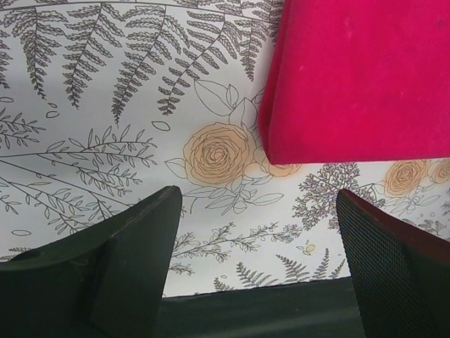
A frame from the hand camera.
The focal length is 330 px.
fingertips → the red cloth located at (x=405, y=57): 10.7 centimeters.
